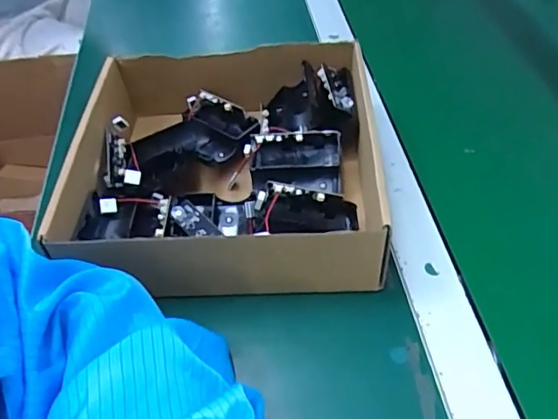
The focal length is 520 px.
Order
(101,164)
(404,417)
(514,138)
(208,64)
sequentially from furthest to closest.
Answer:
(514,138), (208,64), (101,164), (404,417)

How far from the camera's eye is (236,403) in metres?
0.25

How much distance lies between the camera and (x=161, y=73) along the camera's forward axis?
501mm

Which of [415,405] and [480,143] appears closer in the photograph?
[415,405]

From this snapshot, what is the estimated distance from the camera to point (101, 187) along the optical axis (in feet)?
1.44

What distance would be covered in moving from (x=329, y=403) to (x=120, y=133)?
29.4cm

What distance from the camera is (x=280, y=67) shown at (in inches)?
19.46

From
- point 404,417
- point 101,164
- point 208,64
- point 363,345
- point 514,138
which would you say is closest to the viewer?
point 404,417

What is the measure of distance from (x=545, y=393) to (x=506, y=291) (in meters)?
0.19

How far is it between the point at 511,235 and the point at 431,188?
17.5 centimetres

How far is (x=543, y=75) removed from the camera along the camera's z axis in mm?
844

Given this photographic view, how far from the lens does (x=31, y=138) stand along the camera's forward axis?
1107 mm

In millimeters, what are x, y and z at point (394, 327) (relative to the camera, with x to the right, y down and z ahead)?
(81, 83, 366)

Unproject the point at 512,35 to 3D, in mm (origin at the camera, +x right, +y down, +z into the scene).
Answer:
(380, -283, 847)

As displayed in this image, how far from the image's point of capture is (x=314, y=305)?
0.39m

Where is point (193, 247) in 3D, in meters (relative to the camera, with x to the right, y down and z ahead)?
(-0.058, 0.025, 0.348)

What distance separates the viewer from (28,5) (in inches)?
43.88

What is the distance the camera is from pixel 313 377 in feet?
1.16

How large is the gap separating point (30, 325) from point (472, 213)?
0.93 metres

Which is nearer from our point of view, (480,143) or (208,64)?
(208,64)

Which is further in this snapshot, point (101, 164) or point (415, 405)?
point (101, 164)

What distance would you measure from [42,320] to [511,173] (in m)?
0.91

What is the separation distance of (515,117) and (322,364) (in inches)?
28.58
